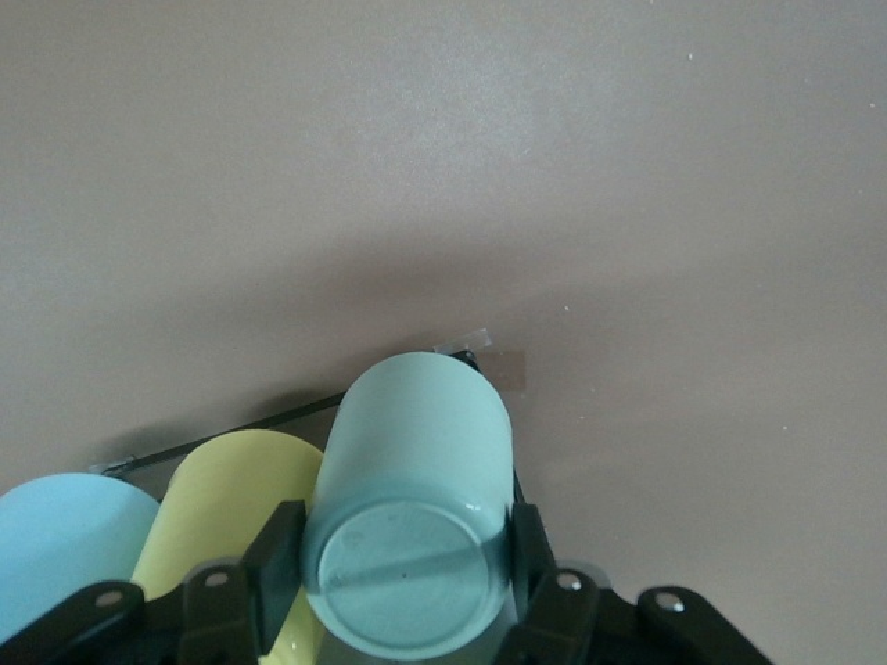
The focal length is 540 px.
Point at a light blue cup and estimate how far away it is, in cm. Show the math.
Position in the image: (405, 550)
Endpoints: (314, 502), (509, 509)
Span in pixels = sqrt((509 - 314)^2 + (509 - 502)^2) = 195 px
True span ≈ 5.1 cm
Distance from the camera = focal length * true span / span in pixels = 540 * 5.1 / 195 = 14.1 cm
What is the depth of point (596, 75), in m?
0.256
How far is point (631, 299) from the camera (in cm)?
28.5
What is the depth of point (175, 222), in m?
0.265
